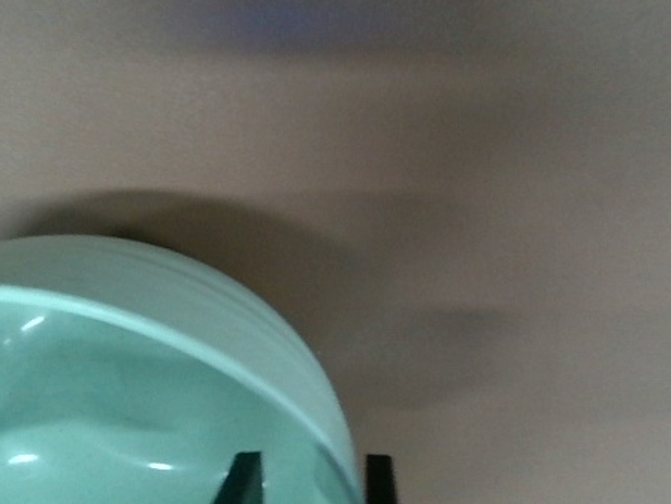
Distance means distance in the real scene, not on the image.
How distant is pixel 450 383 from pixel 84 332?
112 mm

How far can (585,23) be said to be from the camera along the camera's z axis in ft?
0.415

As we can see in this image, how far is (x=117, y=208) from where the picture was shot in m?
0.157

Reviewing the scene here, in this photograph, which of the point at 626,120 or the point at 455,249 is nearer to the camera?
the point at 626,120

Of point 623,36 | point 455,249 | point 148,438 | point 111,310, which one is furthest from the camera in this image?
point 148,438

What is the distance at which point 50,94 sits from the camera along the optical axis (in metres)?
0.142

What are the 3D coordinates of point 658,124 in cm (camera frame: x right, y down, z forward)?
(7.7, -3.0, 13.7)

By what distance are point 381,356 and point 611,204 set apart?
0.079 meters

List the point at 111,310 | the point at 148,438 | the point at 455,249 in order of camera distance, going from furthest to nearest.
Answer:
the point at 148,438 > the point at 455,249 > the point at 111,310

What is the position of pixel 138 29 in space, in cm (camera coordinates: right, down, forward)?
(-4.4, -5.0, 13.3)

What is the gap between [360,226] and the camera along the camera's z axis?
6.13 inches

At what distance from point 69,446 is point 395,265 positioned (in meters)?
0.112

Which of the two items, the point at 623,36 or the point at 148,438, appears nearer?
the point at 623,36

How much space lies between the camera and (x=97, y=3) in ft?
0.428

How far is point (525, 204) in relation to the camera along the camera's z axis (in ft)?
0.491

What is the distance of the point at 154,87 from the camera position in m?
0.139

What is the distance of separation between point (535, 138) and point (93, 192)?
4.48 inches

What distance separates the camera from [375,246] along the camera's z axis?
159 mm

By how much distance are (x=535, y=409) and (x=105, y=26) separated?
0.166 meters

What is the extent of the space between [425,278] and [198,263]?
0.063 meters

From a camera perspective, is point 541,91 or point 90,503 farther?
point 90,503

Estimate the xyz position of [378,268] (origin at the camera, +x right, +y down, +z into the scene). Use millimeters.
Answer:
(12, 5, 162)

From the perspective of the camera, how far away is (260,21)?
130 mm
